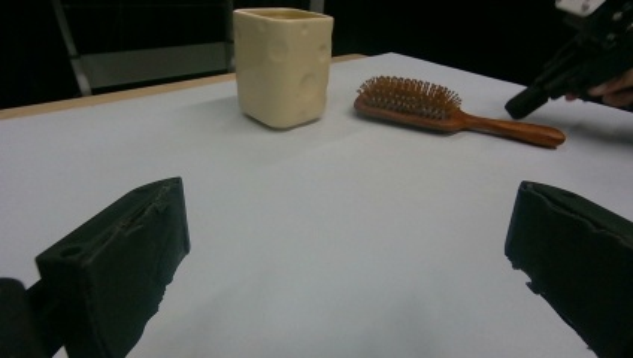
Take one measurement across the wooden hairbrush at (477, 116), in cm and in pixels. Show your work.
Actual size ~ 23.5 cm
Edges: (358, 90), (565, 136)
Size in pixels = sqrt((565 - 358)**2 + (136 - 90)**2) = 212 px
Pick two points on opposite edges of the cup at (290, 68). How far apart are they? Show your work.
Actual size ~ 9.9 cm
Edges: (236, 68), (329, 68)
Size in pixels = 329 - 236 = 93 px
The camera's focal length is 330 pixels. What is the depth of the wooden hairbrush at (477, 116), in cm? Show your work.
Distance from the camera = focal length * actual size / size in pixels = 330 * 23.5 / 212 = 36.6 cm
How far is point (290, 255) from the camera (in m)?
0.204
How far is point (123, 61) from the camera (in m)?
1.517
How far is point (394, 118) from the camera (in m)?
0.378
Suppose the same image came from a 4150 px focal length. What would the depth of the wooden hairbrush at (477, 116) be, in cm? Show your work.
Distance from the camera = focal length * actual size / size in pixels = 4150 * 23.5 / 212 = 460.0 cm
